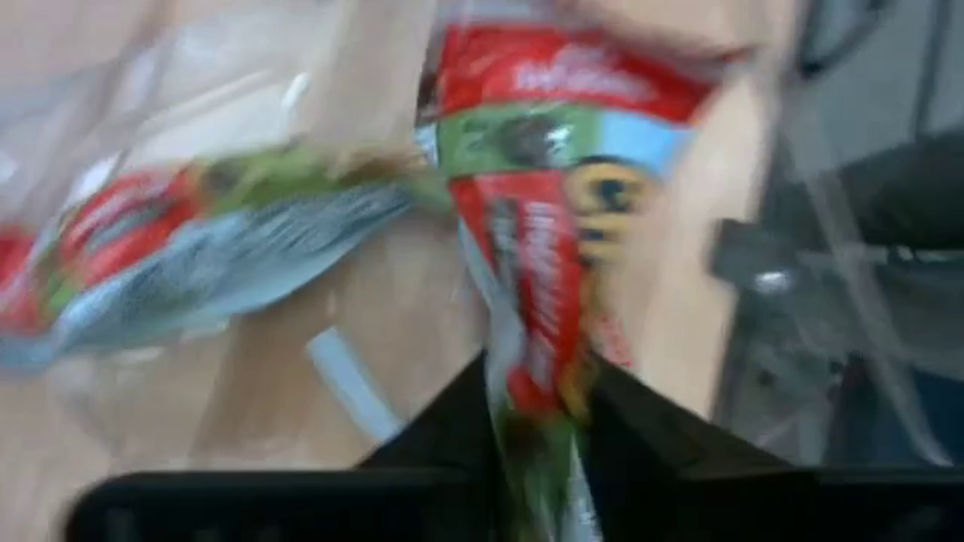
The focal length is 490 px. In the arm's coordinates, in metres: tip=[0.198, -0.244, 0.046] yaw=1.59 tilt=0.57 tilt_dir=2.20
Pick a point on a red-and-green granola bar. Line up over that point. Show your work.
Red-and-green granola bar: at (544, 286)
Spot straight below the gripper: (441, 330)
Offset right in the picture ~ -0.017 m (measured in the arm's xy plane; from this camera angle, the point appears right of the landing spot)
Offset up in the picture ~ 0.018 m
Picture right, in the arm's axes = (cos(yaw), sin(yaw)) = (cos(1.59), sin(1.59)) = (-0.019, 1.000)
Picture up, in the arm's axes = (-sin(yaw), cos(yaw)) = (-1.000, -0.019)
Move = offset right * picture right + offset up * picture up = -0.017 * (-0.019, 1.000) + 0.018 * (-1.000, -0.019) = (-0.018, -0.017) m
Goal = tip + move = (0.198, -0.244) + (-0.018, -0.017) = (0.180, -0.261) m
Length of the move = sqrt((-0.018)**2 + (-0.017)**2) = 0.025 m
Lined up before moving (within 0.02 m)? 0.025 >= 0.02, so no
